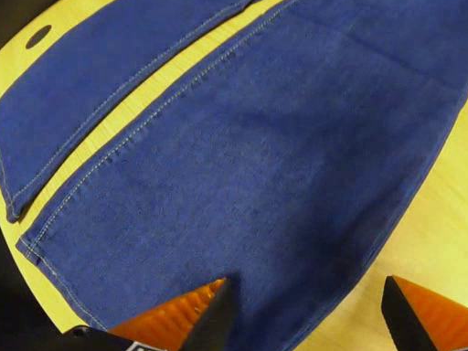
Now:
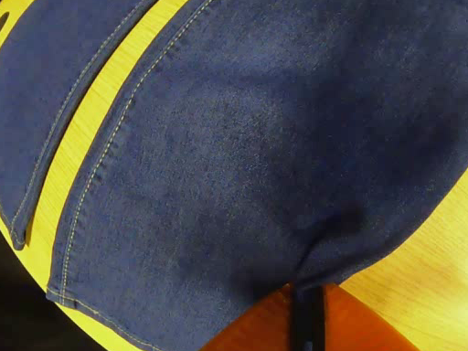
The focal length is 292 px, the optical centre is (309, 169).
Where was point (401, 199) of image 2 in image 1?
[353, 202]
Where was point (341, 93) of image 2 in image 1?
[312, 124]
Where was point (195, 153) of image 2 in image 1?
[197, 158]
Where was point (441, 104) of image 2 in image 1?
[386, 135]
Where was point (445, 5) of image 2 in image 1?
[397, 66]
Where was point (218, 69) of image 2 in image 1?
[226, 102]
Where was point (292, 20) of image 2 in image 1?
[283, 73]
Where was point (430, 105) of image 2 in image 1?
[378, 135]
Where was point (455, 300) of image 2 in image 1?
hidden
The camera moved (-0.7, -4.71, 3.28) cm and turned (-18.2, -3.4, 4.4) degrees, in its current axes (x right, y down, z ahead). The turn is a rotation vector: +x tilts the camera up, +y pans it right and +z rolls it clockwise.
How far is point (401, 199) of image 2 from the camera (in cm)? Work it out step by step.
Match in image 1: (353, 202)
Lens distortion: too large to triangulate
Depth ≈ 12.3 cm
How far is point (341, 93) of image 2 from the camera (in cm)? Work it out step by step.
Match in image 1: (312, 124)
Lens distortion: too large to triangulate
Depth ≈ 12.6 cm
